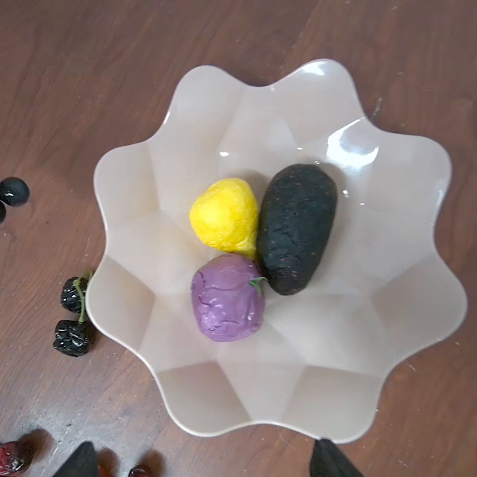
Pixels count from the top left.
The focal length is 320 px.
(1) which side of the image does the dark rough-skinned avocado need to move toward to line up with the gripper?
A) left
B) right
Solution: A) left
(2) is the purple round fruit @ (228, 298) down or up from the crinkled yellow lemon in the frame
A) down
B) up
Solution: A) down
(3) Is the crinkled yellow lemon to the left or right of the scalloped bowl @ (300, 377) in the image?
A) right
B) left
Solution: B) left
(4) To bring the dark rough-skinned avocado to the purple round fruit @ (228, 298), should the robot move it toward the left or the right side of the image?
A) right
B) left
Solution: B) left
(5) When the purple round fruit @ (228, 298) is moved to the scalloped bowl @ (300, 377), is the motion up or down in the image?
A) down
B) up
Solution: A) down
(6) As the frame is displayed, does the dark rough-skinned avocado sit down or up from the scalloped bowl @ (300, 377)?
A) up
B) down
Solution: A) up
